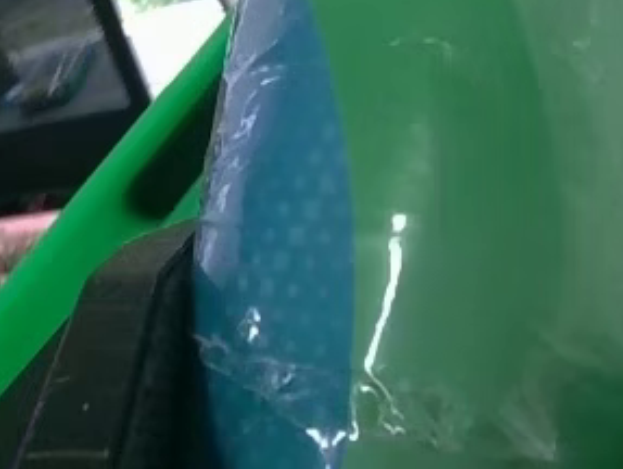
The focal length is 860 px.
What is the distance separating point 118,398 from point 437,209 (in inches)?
1.12

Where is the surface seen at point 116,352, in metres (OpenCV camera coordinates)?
(-0.016, 0.010, 0.071)

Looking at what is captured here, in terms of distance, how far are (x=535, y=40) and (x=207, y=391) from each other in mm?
39

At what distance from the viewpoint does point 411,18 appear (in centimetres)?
6.9

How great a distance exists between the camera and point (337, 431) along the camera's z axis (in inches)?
2.53

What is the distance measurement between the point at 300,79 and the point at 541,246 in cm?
2.5

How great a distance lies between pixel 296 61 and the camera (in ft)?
0.243

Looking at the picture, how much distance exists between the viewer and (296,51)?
0.074 metres

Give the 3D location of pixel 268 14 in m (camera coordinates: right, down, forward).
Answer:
(-0.004, -0.021, 0.079)

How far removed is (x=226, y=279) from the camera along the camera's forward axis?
7.3 cm

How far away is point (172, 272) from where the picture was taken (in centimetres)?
8.1

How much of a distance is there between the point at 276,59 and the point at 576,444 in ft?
0.133

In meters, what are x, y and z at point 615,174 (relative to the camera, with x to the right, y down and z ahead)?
(0.024, -0.005, 0.068)

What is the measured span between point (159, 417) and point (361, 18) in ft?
0.121

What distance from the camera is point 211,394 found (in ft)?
0.235

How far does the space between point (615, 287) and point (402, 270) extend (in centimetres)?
1.7

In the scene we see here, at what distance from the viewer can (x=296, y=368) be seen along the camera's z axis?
0.220 ft

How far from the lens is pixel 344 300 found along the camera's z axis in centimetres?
6.6
